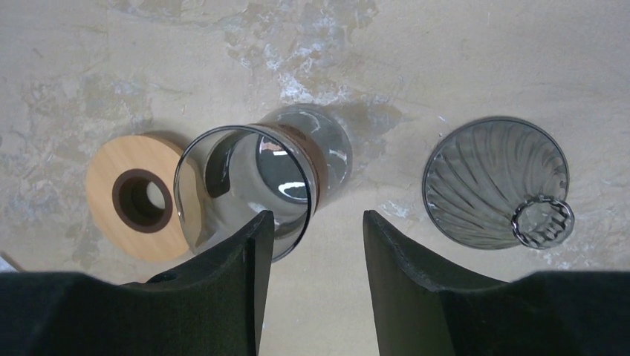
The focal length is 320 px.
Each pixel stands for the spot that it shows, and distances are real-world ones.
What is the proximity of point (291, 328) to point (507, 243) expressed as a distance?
216 mm

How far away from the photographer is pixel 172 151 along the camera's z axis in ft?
0.900

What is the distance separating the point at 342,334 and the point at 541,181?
223 mm

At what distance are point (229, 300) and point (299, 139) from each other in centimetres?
12.6

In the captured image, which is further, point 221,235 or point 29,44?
point 29,44

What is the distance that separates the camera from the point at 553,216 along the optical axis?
17.5 cm

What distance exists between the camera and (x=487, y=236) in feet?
0.871

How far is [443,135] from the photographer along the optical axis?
0.257 metres

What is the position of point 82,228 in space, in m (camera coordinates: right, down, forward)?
(-0.256, 0.048, 0.342)

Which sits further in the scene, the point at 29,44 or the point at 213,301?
the point at 29,44

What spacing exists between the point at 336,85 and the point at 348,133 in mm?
40

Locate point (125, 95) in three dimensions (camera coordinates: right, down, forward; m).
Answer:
(-0.182, -0.082, 0.298)

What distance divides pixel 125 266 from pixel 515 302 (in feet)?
1.282

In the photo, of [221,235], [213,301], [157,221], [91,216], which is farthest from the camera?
[91,216]

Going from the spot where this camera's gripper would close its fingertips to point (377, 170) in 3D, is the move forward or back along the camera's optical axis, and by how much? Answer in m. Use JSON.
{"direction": "forward", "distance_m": 0.123}

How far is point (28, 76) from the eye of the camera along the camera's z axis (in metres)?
0.312

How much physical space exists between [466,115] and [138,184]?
294 millimetres

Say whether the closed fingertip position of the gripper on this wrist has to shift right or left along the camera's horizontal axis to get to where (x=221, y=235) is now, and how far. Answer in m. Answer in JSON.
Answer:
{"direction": "left", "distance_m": 0.057}

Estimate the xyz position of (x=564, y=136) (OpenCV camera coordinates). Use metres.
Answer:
(0.185, -0.036, 0.242)

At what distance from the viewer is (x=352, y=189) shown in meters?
0.280

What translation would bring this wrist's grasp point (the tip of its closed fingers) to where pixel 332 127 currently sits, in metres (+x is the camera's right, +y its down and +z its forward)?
(0.011, -0.062, 0.122)

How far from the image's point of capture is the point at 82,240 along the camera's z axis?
13.63 inches

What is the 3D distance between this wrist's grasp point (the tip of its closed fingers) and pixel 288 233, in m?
0.036

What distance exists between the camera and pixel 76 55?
298 millimetres

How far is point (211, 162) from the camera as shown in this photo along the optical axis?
176mm

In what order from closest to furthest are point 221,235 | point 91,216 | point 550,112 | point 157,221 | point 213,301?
point 213,301 → point 221,235 → point 550,112 → point 157,221 → point 91,216

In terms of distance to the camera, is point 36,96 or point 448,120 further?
point 36,96
